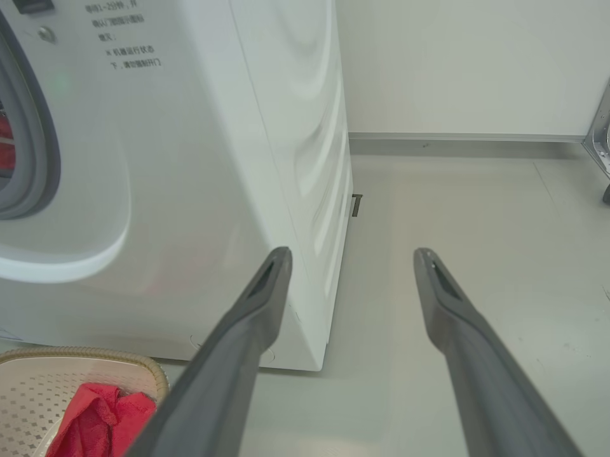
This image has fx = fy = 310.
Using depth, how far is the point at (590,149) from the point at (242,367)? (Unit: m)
It's about 0.883 m.

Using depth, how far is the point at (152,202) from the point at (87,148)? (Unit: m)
It's about 0.058 m.

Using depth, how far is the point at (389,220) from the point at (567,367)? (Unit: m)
It's about 0.374 m.

